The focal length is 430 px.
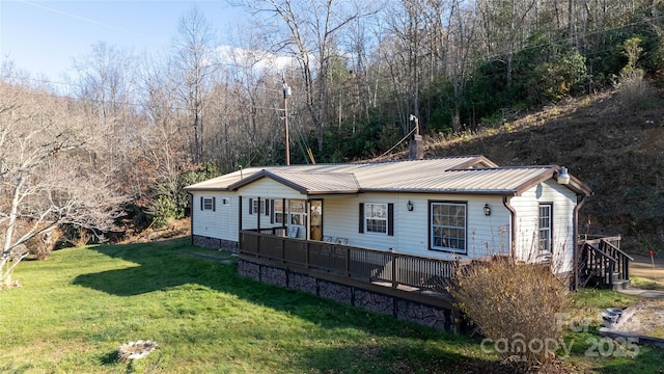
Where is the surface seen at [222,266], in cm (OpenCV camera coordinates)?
(-390, 283, 1530)

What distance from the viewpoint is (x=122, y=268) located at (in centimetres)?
1667

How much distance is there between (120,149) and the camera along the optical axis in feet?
102

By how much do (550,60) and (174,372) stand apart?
27.4m

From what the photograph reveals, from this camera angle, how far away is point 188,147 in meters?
35.0

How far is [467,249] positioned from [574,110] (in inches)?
691

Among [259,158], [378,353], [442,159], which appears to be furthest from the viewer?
[259,158]

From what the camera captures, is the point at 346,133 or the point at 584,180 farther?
the point at 346,133

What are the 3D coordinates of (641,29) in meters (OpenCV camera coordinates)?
(17.86, -9.07, 24.77)

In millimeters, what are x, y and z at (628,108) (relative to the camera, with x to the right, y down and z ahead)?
(14907, -3942, 21609)

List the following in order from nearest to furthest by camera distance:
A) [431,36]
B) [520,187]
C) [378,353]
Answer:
[378,353] < [520,187] < [431,36]

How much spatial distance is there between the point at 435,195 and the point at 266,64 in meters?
29.9

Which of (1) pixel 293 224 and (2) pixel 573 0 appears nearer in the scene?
(1) pixel 293 224

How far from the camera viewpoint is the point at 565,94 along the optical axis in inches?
1016

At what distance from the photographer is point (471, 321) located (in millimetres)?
7238

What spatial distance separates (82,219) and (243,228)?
651 cm

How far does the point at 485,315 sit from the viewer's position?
6.37 m

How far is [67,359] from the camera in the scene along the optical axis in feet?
26.4

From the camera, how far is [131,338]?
29.3 ft

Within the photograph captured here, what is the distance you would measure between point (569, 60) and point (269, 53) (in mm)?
21045

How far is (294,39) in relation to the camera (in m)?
33.2

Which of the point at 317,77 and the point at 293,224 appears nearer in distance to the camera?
the point at 293,224

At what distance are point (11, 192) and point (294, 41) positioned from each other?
2202cm
